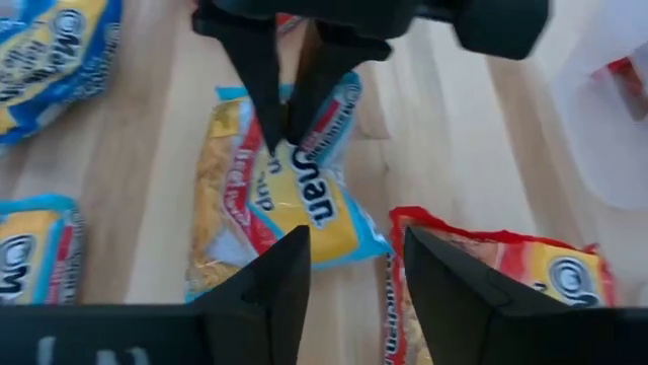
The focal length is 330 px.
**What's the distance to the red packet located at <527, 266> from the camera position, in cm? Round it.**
18

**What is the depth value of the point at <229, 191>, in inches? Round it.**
7

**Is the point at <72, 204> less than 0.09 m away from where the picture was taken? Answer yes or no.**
No

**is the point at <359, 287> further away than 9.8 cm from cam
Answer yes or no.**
Yes

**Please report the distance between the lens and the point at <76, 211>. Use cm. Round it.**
19

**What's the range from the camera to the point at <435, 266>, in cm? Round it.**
8

